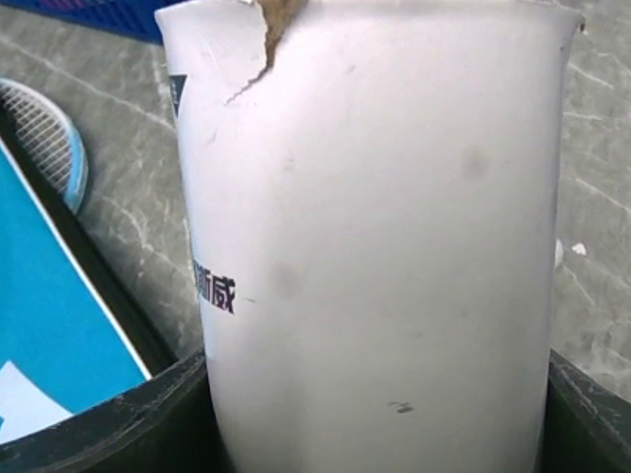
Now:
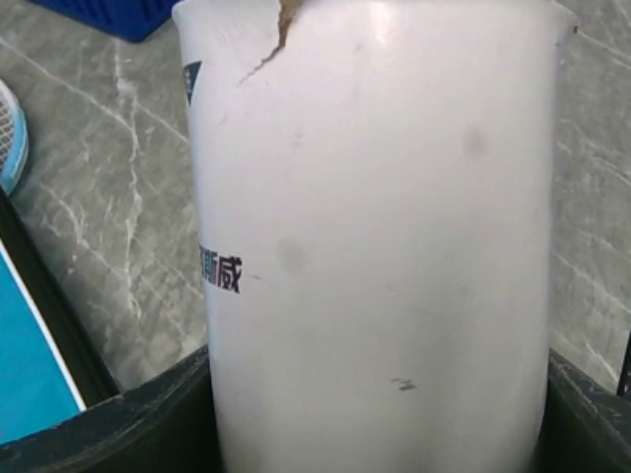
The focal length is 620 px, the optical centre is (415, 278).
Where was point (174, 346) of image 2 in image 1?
hidden
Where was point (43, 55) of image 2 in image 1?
[88, 73]
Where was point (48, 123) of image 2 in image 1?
[101, 138]
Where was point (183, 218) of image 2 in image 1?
hidden
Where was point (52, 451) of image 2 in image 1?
on the gripper
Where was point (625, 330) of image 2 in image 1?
out of view
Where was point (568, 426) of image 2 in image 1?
on the gripper
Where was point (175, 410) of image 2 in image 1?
on the gripper
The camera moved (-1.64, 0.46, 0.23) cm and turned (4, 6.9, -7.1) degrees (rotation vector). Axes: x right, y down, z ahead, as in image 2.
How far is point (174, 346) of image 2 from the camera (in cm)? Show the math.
Match in image 1: hidden, so can't triangulate
Depth by eye ≈ 38.4 cm
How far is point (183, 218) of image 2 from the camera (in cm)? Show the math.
Match in image 1: hidden, so can't triangulate
Depth by eye ≈ 43.4 cm
